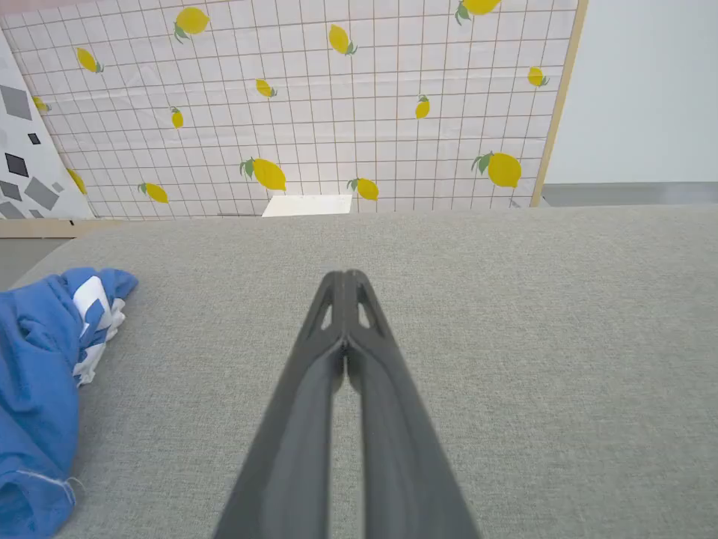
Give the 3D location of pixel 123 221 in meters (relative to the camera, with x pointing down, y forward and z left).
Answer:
(-0.145, 1.030, 0.705)

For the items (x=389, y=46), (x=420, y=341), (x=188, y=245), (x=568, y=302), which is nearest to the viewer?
(x=420, y=341)

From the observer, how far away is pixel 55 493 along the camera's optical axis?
0.175 metres

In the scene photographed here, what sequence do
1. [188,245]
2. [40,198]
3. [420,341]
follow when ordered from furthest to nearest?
[40,198]
[188,245]
[420,341]

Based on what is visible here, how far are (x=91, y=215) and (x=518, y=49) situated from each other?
3.974ft

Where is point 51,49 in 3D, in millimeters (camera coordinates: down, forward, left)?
(-511, 749, 714)

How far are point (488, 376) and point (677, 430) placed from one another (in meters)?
0.106

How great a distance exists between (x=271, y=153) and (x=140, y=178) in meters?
0.389

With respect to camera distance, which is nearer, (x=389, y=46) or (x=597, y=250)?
(x=597, y=250)

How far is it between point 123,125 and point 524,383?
103.3cm

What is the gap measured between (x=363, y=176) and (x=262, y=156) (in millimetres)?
260

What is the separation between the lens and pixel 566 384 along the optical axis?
24.4 centimetres

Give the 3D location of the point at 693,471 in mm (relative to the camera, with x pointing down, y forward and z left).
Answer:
(109, 202, -181)

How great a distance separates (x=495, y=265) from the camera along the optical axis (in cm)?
34.5

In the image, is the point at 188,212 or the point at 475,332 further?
the point at 188,212

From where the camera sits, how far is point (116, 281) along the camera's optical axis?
0.304 meters

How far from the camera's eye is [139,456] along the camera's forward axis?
213 mm

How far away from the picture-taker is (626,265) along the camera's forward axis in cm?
34.1

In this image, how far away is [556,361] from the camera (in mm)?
258

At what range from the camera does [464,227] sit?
405mm

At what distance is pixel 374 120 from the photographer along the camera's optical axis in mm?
837

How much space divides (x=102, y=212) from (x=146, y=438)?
41.80 inches

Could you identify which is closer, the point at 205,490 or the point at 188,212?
the point at 205,490
